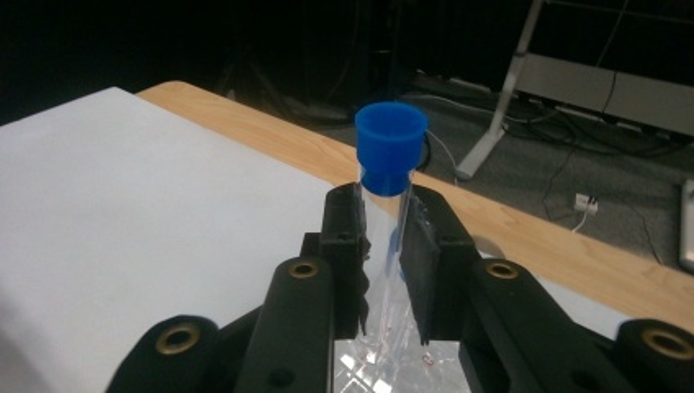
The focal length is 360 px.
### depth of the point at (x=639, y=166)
1.480m.

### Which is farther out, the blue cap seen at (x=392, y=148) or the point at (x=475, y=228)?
The point at (x=475, y=228).

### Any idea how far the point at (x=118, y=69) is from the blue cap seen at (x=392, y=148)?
1.412m.

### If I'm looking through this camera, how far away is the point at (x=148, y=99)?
0.545m.

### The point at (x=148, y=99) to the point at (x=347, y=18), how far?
0.969m.

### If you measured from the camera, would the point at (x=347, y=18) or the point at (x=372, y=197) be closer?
The point at (x=372, y=197).

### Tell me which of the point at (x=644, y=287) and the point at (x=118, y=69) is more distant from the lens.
The point at (x=118, y=69).

